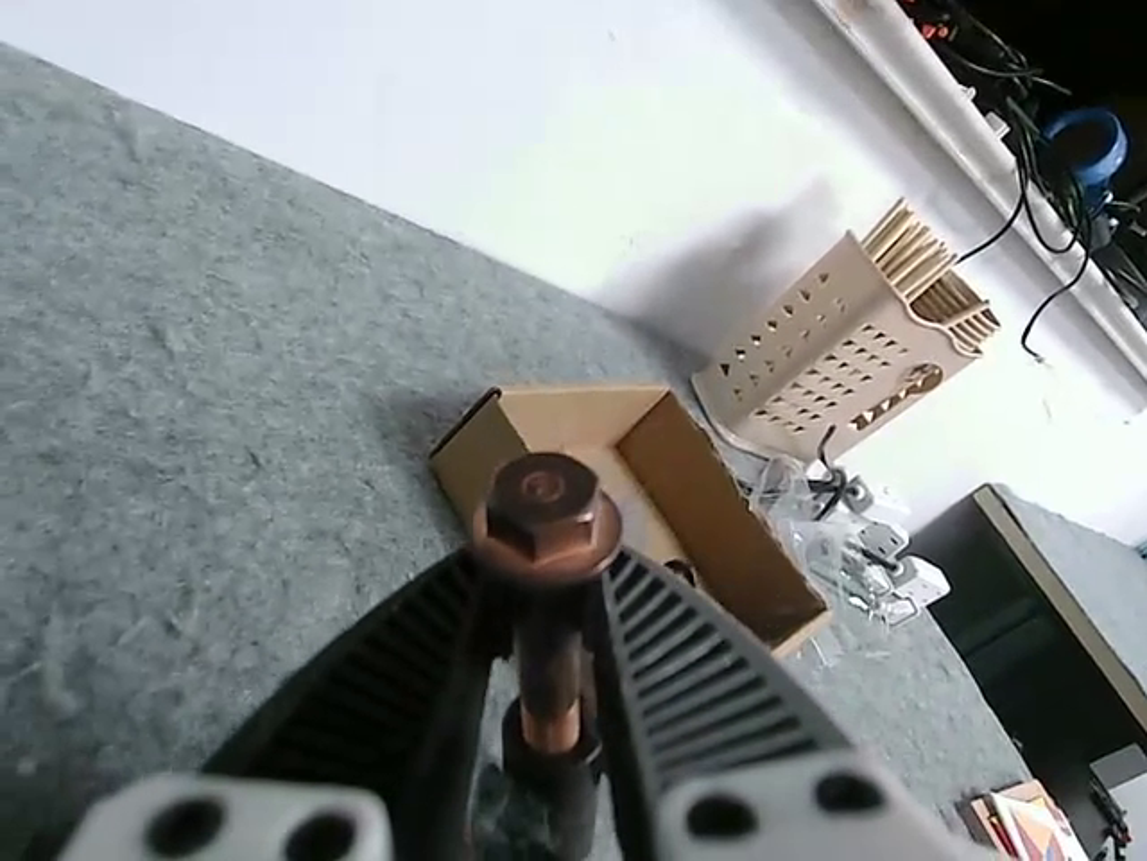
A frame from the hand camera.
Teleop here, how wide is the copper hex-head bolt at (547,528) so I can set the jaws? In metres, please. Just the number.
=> 0.020
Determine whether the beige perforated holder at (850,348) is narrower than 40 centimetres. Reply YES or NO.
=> YES
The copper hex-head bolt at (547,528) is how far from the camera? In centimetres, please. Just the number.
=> 11.2
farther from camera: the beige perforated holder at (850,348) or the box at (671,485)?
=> beige perforated holder
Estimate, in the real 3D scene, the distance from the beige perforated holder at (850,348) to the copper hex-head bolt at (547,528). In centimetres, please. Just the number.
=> 47.4
